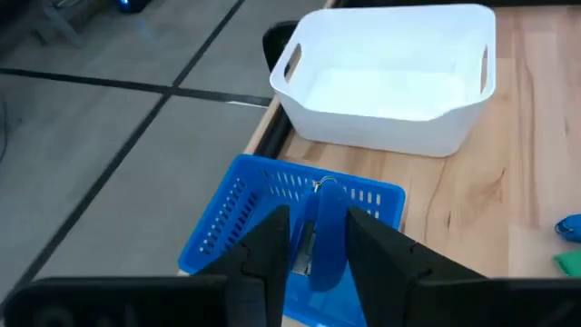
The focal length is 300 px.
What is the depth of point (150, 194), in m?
1.450
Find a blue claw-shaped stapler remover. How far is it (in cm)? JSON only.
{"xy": [567, 227], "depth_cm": 22.0}
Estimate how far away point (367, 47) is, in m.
0.348
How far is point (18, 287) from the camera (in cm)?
132.2
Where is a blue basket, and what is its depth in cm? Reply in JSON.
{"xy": [265, 183], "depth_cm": 29.0}
